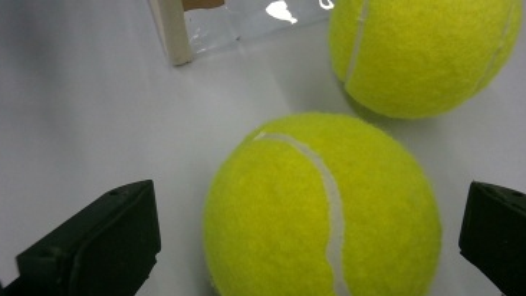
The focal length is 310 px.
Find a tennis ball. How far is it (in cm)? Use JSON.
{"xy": [324, 232], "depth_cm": 6.4}
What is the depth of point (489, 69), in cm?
10.2
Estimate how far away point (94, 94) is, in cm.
14.6
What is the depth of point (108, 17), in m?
0.162
